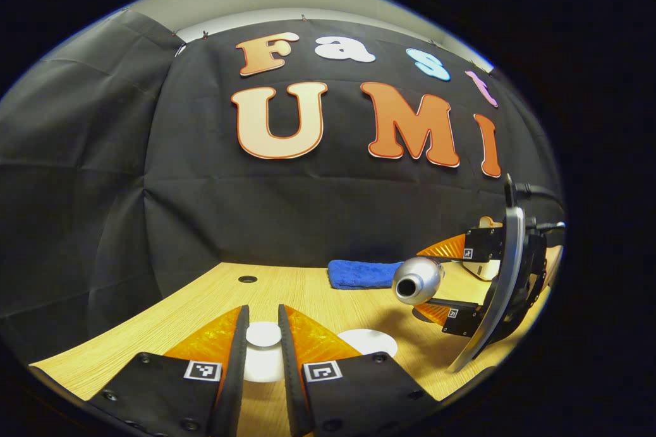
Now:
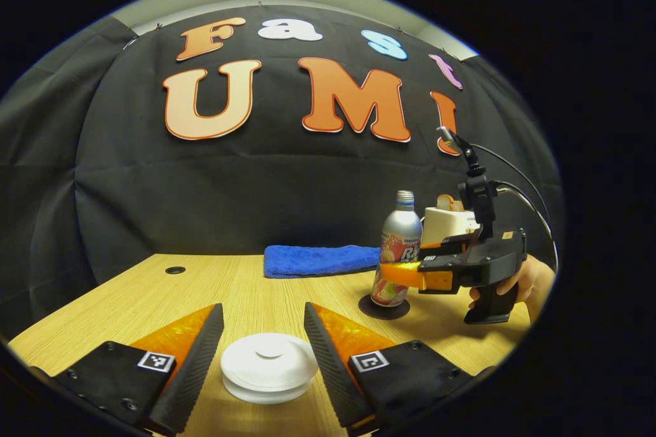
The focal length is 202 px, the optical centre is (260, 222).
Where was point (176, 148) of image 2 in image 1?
[249, 165]
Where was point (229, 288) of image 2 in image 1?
[303, 298]
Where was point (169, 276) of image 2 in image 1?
[243, 284]
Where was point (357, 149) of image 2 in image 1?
[414, 174]
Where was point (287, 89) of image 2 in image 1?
[352, 114]
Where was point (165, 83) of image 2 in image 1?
[234, 98]
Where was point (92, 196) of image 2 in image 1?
[162, 205]
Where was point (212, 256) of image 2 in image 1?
[279, 267]
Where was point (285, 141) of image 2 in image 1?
[352, 164]
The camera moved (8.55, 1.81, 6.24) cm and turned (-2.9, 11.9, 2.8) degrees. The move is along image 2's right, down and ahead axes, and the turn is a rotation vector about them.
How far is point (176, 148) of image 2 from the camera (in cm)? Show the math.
Match in image 1: (249, 165)
Lens distortion: too large to triangulate
Estimated depth ≈ 54.1 cm
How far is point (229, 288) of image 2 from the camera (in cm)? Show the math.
Match in image 1: (303, 298)
Lens distortion: too large to triangulate
Estimated depth ≈ 41.9 cm
